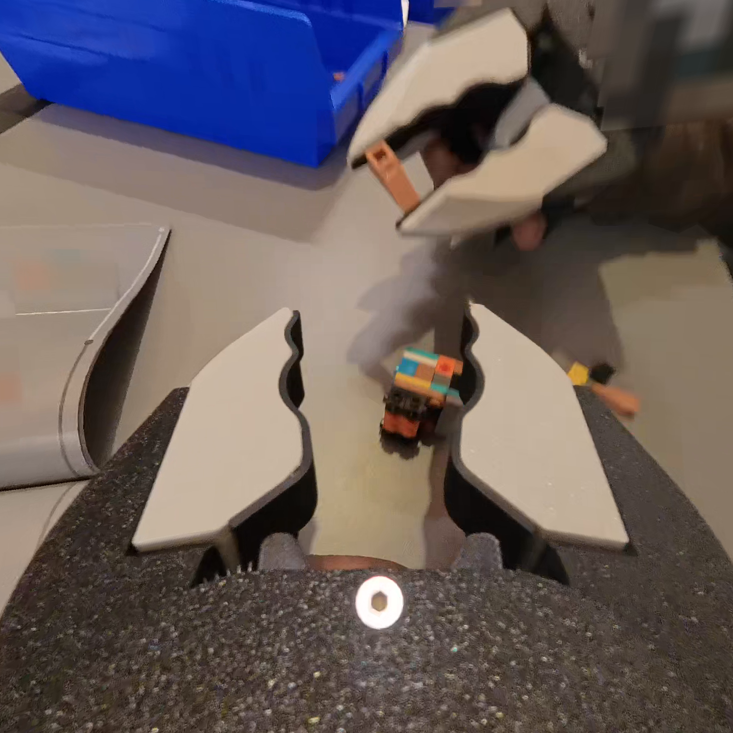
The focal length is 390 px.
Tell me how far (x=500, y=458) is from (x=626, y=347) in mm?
208

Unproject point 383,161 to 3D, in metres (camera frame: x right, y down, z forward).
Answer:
(0.006, -0.073, 0.133)

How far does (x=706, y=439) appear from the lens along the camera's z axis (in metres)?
0.20

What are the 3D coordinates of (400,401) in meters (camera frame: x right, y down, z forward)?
(0.015, 0.014, 0.167)

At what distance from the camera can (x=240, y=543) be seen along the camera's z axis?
0.07 metres

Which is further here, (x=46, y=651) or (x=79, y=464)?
(x=79, y=464)

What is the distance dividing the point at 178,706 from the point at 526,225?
17.7cm

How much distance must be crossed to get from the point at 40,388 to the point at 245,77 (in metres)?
0.23

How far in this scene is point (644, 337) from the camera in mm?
235

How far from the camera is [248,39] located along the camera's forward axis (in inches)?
9.19

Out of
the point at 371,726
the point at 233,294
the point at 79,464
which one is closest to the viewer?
the point at 371,726

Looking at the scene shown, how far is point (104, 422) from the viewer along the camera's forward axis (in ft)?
0.62

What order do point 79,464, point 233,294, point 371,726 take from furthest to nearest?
1. point 233,294
2. point 79,464
3. point 371,726

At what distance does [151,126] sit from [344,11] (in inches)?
8.83

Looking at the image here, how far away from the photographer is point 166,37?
25.0 cm

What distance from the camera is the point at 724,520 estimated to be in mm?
180

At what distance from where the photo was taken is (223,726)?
0.145ft

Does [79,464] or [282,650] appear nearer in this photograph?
[282,650]

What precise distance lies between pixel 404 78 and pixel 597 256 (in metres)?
0.21

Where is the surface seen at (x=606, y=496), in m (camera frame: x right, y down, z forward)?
(0.042, 0.022, 0.067)

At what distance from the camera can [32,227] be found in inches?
9.91

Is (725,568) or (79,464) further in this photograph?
(79,464)
